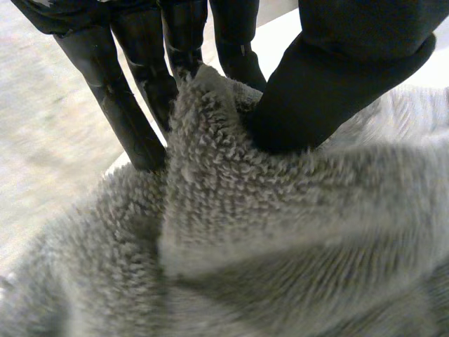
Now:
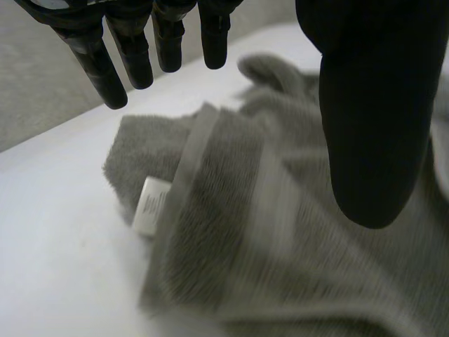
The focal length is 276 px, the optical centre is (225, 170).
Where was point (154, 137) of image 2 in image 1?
[170, 302]
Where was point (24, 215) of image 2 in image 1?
out of view
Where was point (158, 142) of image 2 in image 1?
[183, 311]
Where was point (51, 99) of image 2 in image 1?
[16, 218]
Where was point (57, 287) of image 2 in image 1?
out of view
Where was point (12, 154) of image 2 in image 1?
out of view
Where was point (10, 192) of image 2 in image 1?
out of view
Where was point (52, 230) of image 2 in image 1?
out of view
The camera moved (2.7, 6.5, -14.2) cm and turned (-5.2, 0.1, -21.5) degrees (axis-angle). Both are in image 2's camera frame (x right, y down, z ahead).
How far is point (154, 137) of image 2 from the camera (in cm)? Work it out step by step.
Match in image 1: (170, 302)
Lens distortion: small
With the camera's turn undone = (170, 302) rotated by (5.2, -0.1, 21.5) degrees = (133, 245)
Shift in y = 245 - 137 = 108 px
Pixels from centre = 245 - 170 = 75 px
Depth = (focal length · move down - pixels from centre · move ahead) / shift = (276 · 6.5 - 75 · (-14.2)) / 108 = (1794 - (-1065)) / 108 = 2859 / 108 = 26.5 cm
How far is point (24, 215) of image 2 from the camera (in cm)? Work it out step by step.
Match in image 1: out of view, so can't triangulate
Depth by eye ≈ 34.8 cm
